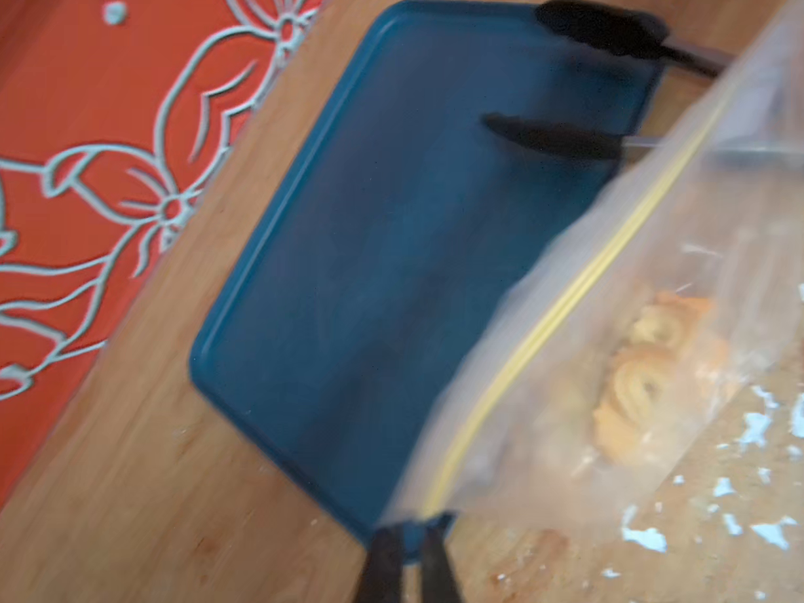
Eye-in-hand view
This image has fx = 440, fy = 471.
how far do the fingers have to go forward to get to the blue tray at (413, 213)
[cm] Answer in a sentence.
The axial distance from the jaws to the blue tray at (413, 213) is 27.0 centimetres.
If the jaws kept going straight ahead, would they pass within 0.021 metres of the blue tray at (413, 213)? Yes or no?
yes
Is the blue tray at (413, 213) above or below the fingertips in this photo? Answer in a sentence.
The blue tray at (413, 213) appears above the fingertips in the photo.
